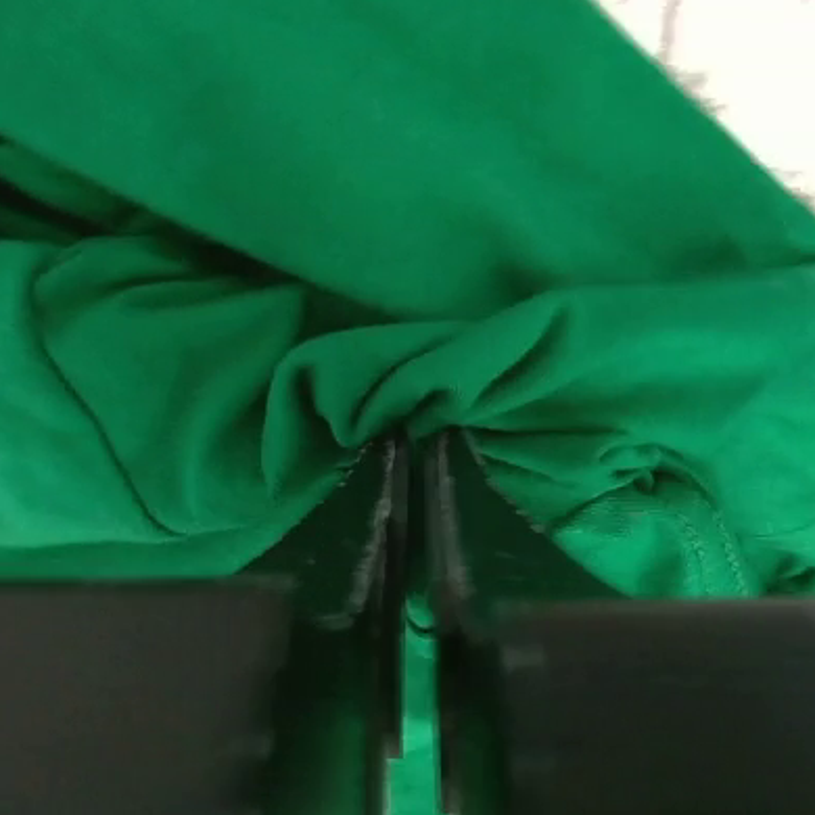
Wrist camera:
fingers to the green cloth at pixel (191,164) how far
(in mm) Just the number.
62
